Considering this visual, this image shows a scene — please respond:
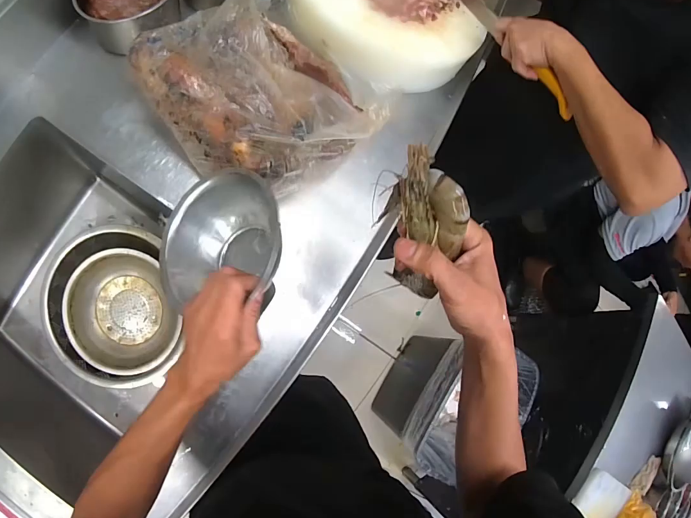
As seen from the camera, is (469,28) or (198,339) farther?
(469,28)

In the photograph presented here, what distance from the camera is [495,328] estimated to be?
300 mm

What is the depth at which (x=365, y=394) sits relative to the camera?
1.326 metres

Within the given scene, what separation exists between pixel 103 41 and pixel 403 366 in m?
1.220

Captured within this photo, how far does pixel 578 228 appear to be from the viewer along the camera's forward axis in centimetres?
109.2

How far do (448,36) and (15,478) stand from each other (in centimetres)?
99.9

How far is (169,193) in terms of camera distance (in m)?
0.521

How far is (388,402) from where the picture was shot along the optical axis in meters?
1.258

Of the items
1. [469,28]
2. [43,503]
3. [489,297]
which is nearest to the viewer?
[489,297]

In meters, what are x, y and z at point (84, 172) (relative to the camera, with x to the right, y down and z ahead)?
(-0.586, -0.201, 0.741)

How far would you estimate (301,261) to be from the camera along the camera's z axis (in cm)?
58.1

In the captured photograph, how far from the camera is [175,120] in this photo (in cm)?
42.8

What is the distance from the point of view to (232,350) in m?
0.349

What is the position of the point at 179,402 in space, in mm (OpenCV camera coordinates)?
(-155, 144, 344)

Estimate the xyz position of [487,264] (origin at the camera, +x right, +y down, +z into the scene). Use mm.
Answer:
(116, 5, 303)

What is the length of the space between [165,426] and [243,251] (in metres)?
0.240

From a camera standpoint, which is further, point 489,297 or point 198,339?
point 198,339

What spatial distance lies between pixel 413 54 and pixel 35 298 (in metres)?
0.939

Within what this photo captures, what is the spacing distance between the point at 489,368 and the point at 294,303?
322mm

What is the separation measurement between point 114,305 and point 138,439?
54.4 centimetres

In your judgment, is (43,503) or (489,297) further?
(43,503)

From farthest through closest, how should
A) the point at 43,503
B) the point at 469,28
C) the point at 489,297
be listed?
the point at 469,28
the point at 43,503
the point at 489,297

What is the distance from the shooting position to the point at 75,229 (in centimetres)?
74.4
